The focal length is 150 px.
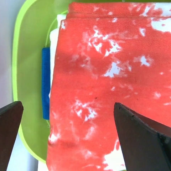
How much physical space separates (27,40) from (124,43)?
14.3cm

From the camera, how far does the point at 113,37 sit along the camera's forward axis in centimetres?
18.4

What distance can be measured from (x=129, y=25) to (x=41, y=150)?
9.56 inches

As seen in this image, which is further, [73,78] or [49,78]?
[49,78]

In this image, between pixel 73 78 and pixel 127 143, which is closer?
pixel 127 143

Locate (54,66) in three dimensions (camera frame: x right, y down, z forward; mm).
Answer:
(-43, -27, 211)

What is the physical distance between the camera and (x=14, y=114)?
0.407ft

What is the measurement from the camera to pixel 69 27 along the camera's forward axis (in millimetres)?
194

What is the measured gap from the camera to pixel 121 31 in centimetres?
18.0

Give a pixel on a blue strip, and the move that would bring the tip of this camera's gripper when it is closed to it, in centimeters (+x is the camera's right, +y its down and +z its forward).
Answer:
[46, 82], offset (-5.4, -2.5, 12.7)

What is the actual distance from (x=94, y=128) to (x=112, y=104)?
0.145ft

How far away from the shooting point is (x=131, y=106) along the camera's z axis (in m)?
0.204

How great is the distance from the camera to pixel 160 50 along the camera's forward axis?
17.5 centimetres

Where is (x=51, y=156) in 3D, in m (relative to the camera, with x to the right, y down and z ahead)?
(-0.055, 0.114, 0.240)

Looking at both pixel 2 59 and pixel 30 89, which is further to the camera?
pixel 30 89

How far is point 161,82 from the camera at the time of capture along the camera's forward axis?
186 mm

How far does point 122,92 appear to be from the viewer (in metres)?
0.203

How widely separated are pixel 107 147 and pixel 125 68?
0.118 metres

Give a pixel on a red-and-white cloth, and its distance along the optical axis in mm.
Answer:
[136,71], 190 mm
